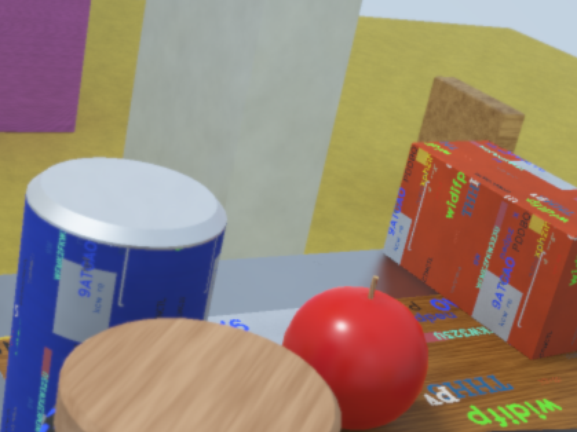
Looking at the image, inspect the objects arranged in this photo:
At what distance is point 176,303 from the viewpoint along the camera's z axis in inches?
13.08

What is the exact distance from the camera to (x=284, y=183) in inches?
64.73

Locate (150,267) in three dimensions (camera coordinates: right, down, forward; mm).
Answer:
(-42, 16, 321)

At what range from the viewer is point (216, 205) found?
34.8cm

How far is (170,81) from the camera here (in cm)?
174.5

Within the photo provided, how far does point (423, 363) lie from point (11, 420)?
179mm

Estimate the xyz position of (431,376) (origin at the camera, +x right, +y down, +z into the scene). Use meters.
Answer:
(0.072, 0.080, 0.523)

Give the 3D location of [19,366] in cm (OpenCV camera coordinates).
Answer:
(-8.9, 5.0, 34.6)

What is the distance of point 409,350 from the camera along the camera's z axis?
439mm

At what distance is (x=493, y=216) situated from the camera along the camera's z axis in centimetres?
57.7

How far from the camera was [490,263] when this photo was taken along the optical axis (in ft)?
1.904

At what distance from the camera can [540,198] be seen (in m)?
0.577

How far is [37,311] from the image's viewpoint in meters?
0.333
